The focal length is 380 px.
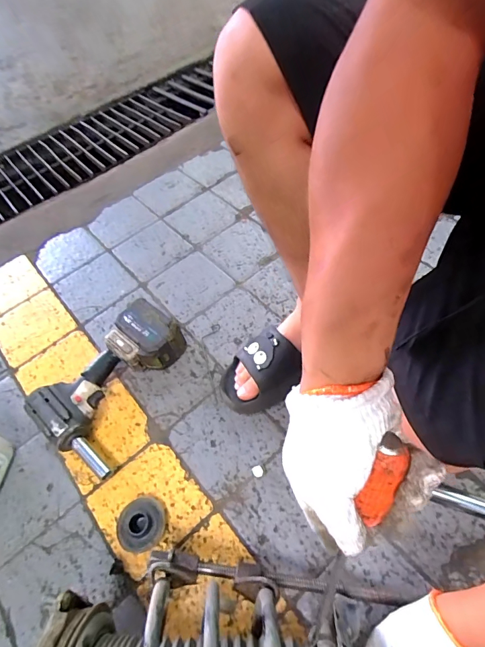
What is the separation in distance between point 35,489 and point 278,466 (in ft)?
1.323

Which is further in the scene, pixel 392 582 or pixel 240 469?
pixel 240 469

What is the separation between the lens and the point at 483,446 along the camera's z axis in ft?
1.254

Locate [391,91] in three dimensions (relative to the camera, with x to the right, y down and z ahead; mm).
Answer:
(80, -125, 204)

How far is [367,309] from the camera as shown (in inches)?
9.23

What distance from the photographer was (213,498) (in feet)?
1.912

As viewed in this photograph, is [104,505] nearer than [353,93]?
No

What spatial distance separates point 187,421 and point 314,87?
519 millimetres

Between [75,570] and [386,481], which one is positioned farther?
[75,570]

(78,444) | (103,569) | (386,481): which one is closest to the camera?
(386,481)

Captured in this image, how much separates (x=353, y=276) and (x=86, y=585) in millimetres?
582

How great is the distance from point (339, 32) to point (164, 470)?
0.604 m

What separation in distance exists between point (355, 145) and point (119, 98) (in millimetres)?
1744

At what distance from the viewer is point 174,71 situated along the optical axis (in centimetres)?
168.4

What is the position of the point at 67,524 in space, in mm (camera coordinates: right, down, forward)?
(-271, 311, 584)

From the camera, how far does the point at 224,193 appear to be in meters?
0.994

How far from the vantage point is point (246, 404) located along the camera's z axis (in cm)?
60.9

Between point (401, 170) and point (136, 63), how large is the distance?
200.0 cm

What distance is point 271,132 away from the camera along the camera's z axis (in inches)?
14.63

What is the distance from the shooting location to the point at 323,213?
0.240 m

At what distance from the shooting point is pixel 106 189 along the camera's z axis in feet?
3.703

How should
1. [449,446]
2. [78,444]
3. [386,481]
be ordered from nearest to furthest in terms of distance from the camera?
[386,481] → [449,446] → [78,444]

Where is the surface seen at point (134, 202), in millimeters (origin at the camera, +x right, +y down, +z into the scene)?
(-296, -332, 1039)
